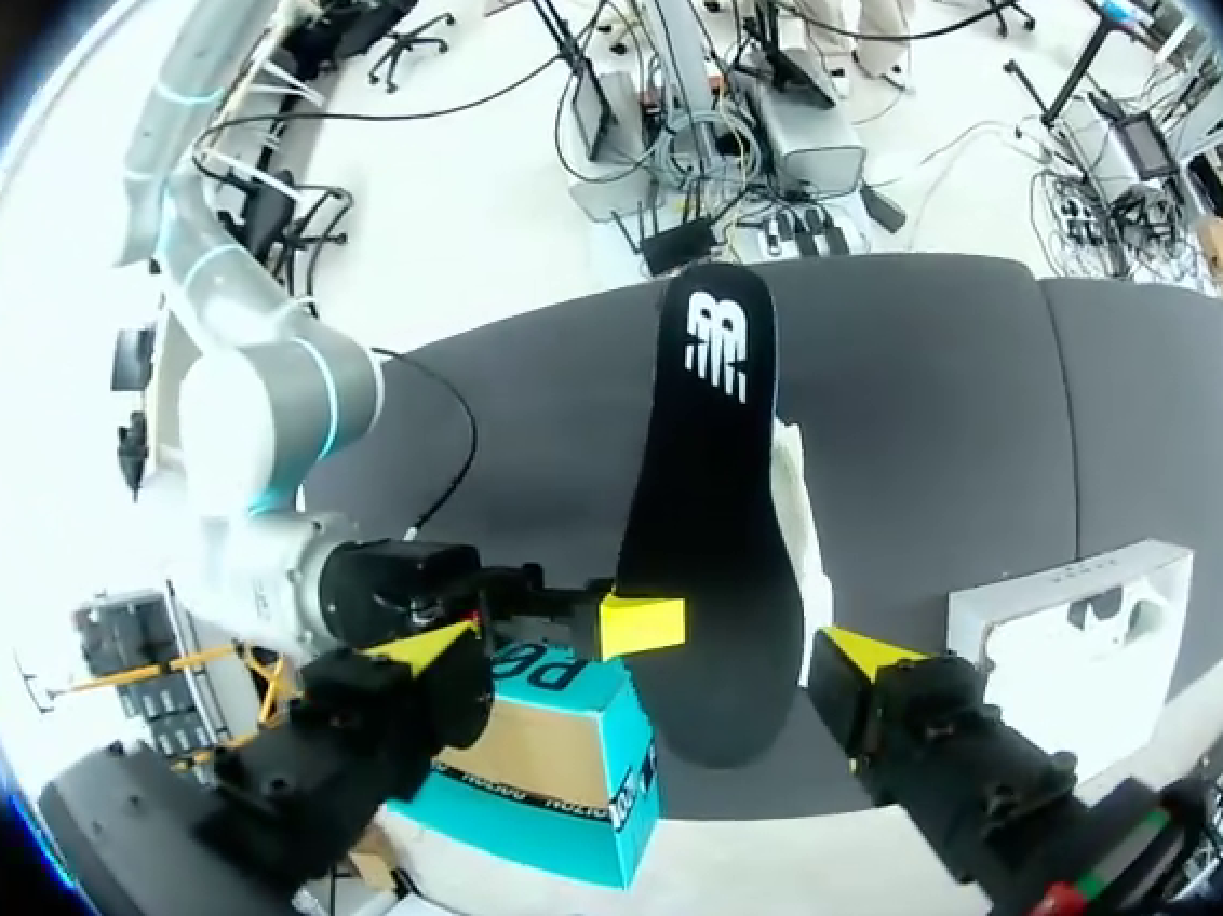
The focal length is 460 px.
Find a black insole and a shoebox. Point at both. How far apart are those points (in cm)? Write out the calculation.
Black insole: pixel (703, 539), depth ~ 20.1 cm
Shoebox: pixel (554, 791), depth ~ 54.6 cm
Offset across the image ~ 46.6 cm
Depth offset = 54.6 - 20.1 = 34.5 cm
Straight-line distance = sqrt(offset across the image**2 + depth offset**2) = sqrt(46.6**2 + 34.5**2) = 58.0 cm
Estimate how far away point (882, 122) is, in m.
1.037
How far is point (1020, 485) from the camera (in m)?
0.385
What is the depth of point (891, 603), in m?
0.432
